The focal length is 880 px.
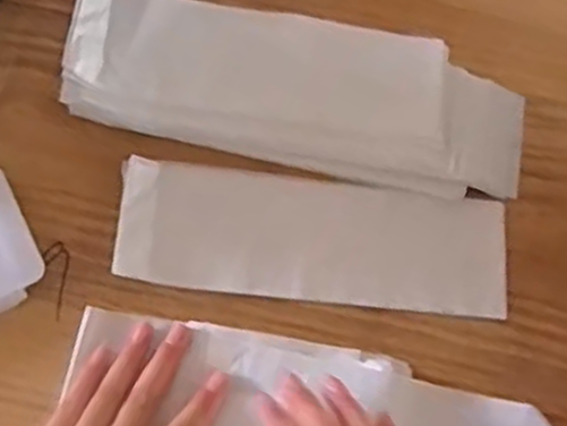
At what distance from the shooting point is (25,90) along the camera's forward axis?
586 mm

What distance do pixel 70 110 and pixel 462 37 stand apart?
285mm

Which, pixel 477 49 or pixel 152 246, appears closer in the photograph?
pixel 152 246

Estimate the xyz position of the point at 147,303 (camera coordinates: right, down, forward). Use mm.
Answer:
(-84, 55, 543)

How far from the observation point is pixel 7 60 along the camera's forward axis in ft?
1.955

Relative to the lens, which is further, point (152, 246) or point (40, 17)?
point (40, 17)

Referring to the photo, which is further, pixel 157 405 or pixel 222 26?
pixel 222 26

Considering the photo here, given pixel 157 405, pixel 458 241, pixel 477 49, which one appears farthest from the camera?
pixel 477 49

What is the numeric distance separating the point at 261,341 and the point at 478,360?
0.133 m

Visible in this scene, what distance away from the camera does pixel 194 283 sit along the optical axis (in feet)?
1.822

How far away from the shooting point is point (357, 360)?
542 millimetres

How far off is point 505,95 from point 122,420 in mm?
335

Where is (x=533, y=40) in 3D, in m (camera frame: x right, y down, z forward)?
(0.180, -0.125, 0.647)

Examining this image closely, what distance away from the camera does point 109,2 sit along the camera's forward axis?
584 millimetres

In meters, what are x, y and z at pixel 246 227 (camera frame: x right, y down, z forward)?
(-0.024, 0.009, 0.573)

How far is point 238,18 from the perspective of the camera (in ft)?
1.959

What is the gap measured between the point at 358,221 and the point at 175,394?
0.526ft

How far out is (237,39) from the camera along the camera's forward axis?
1.955 ft

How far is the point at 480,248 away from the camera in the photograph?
58.1cm

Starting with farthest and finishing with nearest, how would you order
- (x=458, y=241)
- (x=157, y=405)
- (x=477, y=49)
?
(x=477, y=49)
(x=458, y=241)
(x=157, y=405)

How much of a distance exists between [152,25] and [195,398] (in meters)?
0.245

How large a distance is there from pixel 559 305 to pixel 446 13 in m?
0.226

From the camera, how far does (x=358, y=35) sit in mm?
600
